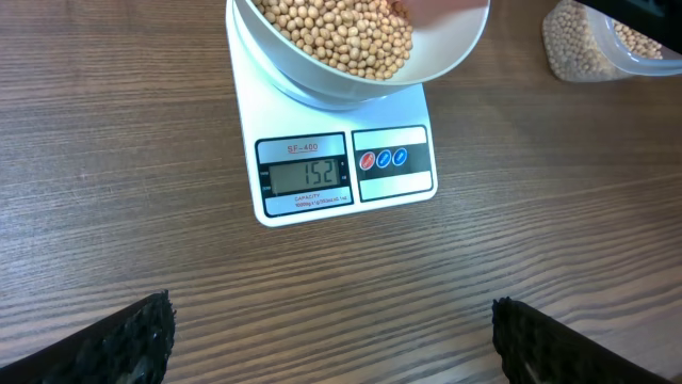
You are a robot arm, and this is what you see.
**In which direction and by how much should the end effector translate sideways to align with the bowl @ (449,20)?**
right: 3.0 inches

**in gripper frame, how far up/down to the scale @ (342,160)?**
down: 0.9 inches

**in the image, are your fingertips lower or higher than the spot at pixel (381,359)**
higher

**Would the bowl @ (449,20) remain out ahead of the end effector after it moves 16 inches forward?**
no

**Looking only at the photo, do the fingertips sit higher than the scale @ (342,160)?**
no

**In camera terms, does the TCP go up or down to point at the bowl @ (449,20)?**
up

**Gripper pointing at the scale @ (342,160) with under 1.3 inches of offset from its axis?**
yes

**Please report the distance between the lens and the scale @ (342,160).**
approximately 10.4 inches

